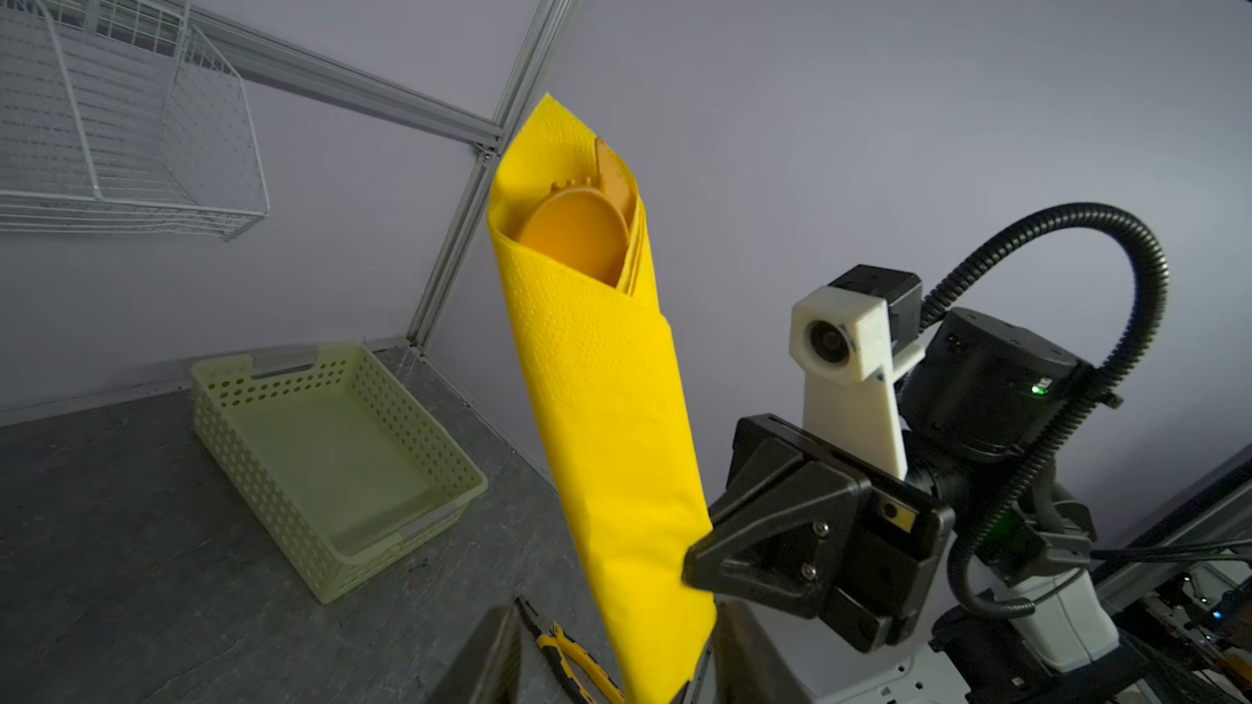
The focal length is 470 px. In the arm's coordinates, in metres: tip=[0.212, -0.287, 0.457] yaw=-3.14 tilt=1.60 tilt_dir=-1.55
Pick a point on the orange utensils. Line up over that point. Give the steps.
Orange utensils: pixel (567, 233)
Where the gripper would land: below the image
Offset right in the image ≈ -0.038 m
Offset up in the image ≈ 0.078 m
Image right, in the arm's axes = (cos(yaw), sin(yaw)) = (cos(-3.14), sin(-3.14)) = (-1.000, -0.002)
Image up, in the arm's axes = (-sin(yaw), cos(yaw)) = (0.002, -1.000)
Move = offset right · image right + offset up · image up = -0.038 · (-1.000, -0.002) + 0.078 · (0.002, -1.000) = (0.038, -0.078) m
Target = tip + move = (0.212, -0.287) + (0.038, -0.078) = (0.250, -0.365) m
Length of the move = √(0.038² + (-0.078)²) = 0.087 m
Lined up before moving (within 0.02 m)? 0.087 ≥ 0.02, so no
